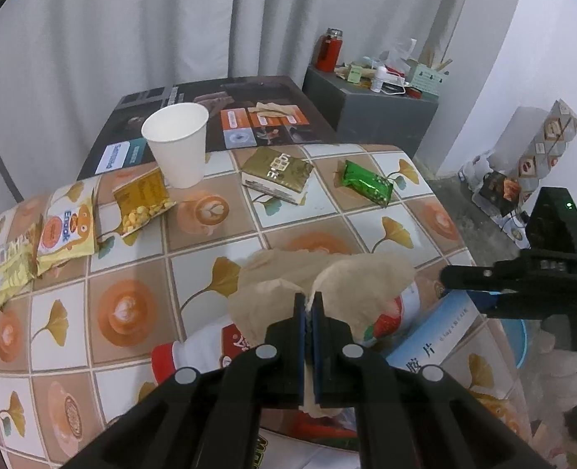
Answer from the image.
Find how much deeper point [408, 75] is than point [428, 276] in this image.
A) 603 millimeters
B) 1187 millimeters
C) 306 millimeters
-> A)
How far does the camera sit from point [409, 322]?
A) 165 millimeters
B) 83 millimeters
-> A)
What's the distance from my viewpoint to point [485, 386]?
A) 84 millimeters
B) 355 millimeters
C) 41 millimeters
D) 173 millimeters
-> D)
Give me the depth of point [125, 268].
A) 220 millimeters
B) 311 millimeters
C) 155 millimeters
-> A)
